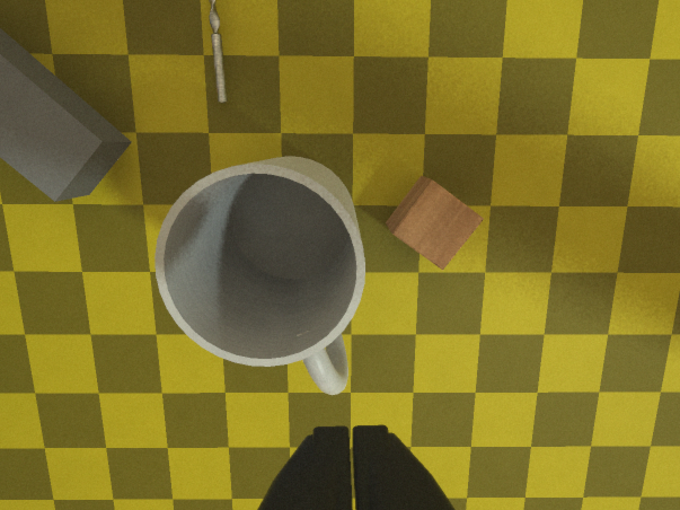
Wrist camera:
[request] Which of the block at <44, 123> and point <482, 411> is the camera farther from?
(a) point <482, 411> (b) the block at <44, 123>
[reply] a
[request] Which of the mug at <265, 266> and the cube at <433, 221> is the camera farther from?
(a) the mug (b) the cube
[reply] a
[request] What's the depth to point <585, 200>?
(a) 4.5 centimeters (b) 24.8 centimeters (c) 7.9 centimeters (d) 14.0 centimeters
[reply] b
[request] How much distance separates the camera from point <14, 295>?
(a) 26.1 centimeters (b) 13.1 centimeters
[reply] a
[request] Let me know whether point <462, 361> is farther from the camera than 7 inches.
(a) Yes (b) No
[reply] a
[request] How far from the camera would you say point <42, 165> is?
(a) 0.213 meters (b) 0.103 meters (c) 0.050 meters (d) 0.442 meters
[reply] a
